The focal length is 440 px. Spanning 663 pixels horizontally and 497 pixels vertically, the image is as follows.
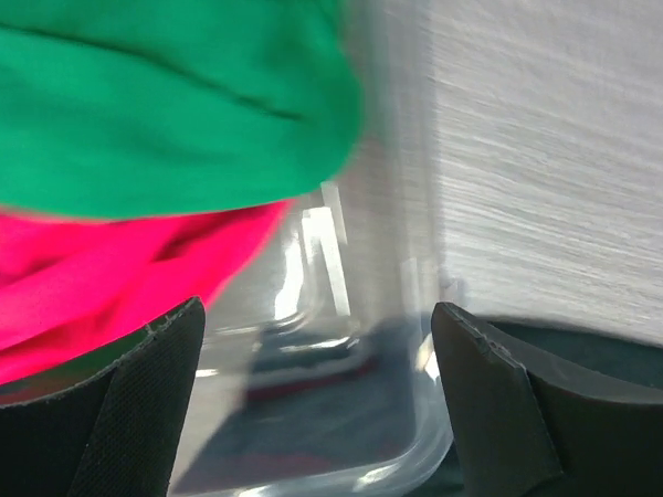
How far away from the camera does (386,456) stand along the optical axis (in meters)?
0.332

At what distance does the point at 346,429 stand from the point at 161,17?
282mm

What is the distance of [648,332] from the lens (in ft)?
1.007

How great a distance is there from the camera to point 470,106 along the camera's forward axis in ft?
0.802

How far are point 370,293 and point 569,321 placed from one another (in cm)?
14.3

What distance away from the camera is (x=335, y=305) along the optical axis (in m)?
0.283

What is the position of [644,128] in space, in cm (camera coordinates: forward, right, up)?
(25.5, 18.5, 7.1)

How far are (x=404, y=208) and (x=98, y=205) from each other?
16.6 centimetres

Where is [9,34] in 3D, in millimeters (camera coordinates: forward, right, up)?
(183, -136, 90)

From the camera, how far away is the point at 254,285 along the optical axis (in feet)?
0.900

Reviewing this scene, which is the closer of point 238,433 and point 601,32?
point 601,32

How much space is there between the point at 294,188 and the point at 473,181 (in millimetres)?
111

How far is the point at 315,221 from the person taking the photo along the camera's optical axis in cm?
26.2

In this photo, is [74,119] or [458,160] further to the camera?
[458,160]

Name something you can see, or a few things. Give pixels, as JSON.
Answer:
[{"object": "clear plastic bin", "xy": [412, 430]}]

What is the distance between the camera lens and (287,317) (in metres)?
0.284

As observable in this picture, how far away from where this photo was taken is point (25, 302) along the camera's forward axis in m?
0.211

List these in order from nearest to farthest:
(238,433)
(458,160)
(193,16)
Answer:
1. (193,16)
2. (458,160)
3. (238,433)
